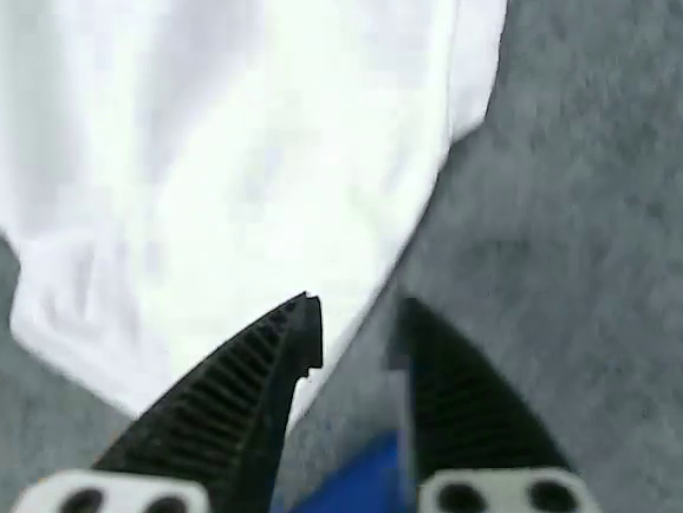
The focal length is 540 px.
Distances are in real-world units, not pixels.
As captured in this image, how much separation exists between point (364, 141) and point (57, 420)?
0.575 ft

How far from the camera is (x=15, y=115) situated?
0.20 meters

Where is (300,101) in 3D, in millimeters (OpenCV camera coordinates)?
(-17, -64, 219)

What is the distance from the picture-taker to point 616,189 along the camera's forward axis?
0.25m

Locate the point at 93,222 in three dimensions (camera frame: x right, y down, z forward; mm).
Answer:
(-97, -13, 210)

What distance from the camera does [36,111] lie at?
0.20 m

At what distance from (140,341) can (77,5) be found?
13.1 cm

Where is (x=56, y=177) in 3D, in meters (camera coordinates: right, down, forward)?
(-0.109, -0.030, 0.204)

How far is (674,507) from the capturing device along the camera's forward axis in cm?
28.3

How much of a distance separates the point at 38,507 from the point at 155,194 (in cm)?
15.5

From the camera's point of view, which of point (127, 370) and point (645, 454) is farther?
point (645, 454)

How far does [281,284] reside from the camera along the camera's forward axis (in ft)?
0.75

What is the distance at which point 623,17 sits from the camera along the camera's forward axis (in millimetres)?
241

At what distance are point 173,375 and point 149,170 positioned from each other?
0.09 meters

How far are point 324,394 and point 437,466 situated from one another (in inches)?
6.36

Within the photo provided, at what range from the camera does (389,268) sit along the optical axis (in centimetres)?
23.8

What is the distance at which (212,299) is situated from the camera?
0.731 ft

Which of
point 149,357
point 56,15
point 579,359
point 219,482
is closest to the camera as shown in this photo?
point 219,482

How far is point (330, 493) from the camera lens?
243 mm

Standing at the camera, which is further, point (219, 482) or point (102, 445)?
point (102, 445)

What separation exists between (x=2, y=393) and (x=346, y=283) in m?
0.15

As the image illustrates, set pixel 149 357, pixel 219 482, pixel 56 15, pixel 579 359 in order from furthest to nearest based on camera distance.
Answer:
pixel 579 359 → pixel 149 357 → pixel 56 15 → pixel 219 482

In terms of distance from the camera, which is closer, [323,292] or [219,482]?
[219,482]
